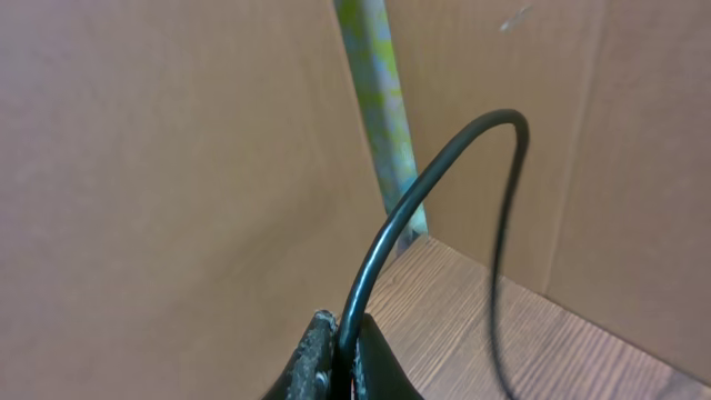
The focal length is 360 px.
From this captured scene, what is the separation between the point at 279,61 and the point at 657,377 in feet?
1.818

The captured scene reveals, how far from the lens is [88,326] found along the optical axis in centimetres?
32.4

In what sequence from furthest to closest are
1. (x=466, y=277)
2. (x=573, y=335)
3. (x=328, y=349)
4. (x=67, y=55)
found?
(x=466, y=277) > (x=573, y=335) > (x=67, y=55) > (x=328, y=349)

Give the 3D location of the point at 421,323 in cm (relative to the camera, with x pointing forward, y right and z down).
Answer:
(54.4, 10.5, 19.1)

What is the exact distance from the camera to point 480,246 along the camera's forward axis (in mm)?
558

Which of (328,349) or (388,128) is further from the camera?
(388,128)

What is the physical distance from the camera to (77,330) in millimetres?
318

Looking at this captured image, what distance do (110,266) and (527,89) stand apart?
40.8cm

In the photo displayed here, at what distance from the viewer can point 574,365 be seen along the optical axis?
17.68 inches

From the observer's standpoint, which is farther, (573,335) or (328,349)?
(573,335)

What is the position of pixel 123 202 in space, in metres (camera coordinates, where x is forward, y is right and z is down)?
(0.305, -0.195, 0.004)

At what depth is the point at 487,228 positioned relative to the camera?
521 millimetres

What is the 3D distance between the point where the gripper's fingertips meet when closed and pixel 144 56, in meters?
0.283

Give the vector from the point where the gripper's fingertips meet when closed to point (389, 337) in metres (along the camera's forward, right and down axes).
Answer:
(0.447, 0.056, 0.175)

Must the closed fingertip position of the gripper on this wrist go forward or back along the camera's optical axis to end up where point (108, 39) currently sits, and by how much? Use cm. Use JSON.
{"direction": "forward", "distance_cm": 16.3}

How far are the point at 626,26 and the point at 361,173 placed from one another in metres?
0.324

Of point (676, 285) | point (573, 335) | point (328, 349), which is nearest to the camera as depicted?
point (328, 349)

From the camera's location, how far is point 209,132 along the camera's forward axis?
1.094 feet

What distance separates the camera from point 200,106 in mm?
319

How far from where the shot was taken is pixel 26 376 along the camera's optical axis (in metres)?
0.304

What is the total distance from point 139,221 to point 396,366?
32.1cm

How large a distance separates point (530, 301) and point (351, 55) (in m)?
0.424

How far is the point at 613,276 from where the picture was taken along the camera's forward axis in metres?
0.407

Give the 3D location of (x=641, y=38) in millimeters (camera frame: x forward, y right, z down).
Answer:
(244, 197, -109)

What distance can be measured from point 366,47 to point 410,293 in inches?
14.83

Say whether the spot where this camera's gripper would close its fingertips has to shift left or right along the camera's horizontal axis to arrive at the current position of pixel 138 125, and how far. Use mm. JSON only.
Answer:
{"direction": "left", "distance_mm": 174}

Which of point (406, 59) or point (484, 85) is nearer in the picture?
point (484, 85)
